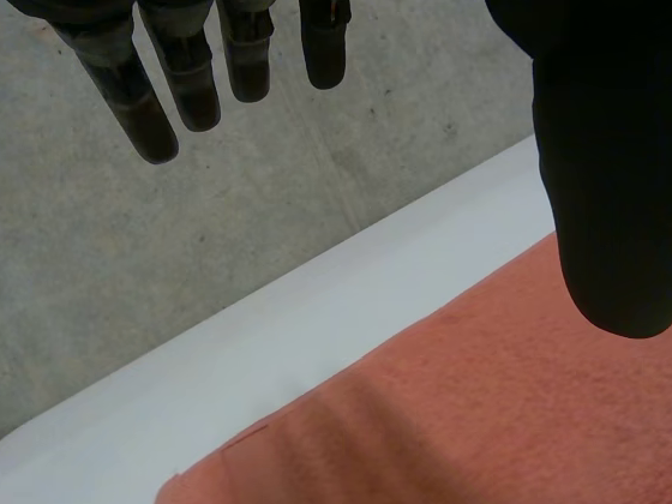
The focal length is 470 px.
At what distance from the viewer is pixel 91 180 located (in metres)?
0.595

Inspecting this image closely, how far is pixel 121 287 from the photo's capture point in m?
0.619

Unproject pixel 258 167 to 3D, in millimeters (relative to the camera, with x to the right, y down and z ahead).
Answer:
(-108, -118, 664)

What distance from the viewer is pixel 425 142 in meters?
0.749

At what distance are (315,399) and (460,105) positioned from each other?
600mm

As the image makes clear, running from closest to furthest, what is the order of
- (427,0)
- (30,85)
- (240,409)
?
1. (240,409)
2. (30,85)
3. (427,0)

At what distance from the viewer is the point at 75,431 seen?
0.475m

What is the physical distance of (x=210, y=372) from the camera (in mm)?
448

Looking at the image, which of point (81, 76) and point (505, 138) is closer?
point (81, 76)

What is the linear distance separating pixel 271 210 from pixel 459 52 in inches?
15.53

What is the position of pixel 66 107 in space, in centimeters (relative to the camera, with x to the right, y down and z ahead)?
(-32.9, -17.6, 57.8)

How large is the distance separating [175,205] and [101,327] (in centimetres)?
18.6

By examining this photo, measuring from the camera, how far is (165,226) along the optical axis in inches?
24.77

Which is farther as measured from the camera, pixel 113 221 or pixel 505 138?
pixel 505 138

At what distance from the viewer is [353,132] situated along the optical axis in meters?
0.707

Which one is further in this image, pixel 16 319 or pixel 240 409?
pixel 16 319

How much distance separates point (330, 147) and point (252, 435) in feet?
1.570

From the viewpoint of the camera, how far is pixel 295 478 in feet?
0.815

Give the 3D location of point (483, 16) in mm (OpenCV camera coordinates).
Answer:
(237, -380, 762)

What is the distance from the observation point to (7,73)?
0.556 m

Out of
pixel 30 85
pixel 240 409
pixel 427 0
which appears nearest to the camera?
pixel 240 409

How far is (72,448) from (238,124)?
43.2 centimetres

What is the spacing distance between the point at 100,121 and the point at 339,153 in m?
0.319
